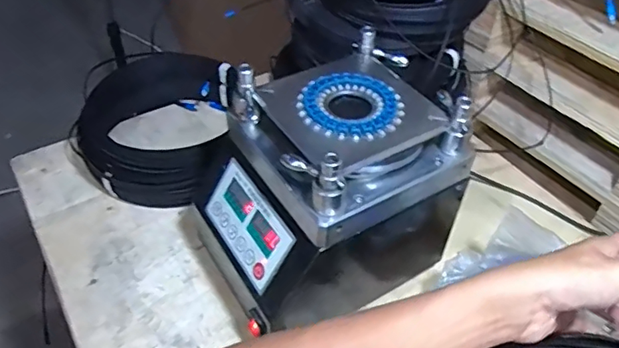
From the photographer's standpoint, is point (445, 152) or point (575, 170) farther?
point (575, 170)

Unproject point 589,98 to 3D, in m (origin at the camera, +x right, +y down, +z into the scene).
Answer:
(0.486, -0.131, 0.898)

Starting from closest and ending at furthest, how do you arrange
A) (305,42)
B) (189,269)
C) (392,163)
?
1. (392,163)
2. (189,269)
3. (305,42)

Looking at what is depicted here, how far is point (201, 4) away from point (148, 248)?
0.88 metres

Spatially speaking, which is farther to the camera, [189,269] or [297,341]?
[189,269]

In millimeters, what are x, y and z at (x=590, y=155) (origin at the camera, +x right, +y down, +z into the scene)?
(541, -35, 997)

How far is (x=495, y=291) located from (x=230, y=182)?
38.8 centimetres

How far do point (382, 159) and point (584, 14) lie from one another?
1.923 ft

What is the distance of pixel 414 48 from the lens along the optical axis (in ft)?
2.77

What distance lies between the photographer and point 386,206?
0.56 metres

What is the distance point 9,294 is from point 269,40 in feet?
3.56

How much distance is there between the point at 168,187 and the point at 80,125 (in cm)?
24.5

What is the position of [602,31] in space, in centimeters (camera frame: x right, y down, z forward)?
(48.7, -23.7, 85.8)

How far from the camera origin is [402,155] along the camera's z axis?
1.827 ft

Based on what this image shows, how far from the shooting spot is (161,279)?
2.430 feet

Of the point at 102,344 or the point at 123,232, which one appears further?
the point at 123,232

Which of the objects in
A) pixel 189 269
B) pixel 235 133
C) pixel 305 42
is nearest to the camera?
pixel 235 133

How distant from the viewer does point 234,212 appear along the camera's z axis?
0.65 meters

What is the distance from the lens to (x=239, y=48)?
1.54 meters

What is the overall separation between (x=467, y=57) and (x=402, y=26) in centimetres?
32.8

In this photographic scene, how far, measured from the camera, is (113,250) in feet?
2.53

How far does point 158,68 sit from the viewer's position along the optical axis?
96.5 cm

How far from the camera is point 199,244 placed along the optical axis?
0.78 meters
